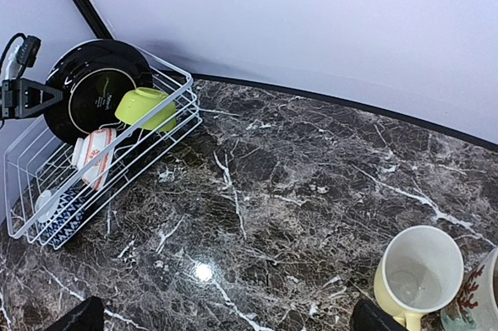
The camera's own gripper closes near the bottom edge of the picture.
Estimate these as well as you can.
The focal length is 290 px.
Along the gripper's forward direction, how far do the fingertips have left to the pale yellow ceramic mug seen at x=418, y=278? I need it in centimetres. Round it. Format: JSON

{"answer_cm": 13}

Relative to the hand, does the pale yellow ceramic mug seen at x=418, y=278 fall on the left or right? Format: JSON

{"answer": "right"}

